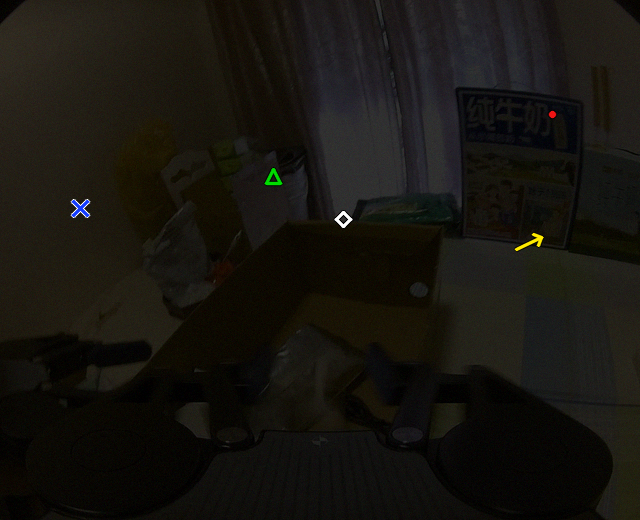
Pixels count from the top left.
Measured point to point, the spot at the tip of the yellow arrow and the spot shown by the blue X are 169.9 centimeters apart.
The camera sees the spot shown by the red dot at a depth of 30.9 centimeters.
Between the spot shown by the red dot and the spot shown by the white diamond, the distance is 142.3 centimeters.
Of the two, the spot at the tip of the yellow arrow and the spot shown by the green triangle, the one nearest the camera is the spot at the tip of the yellow arrow.
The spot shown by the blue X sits 107.2 centimeters from the camera.
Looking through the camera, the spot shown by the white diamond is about 171.2 centimeters away.
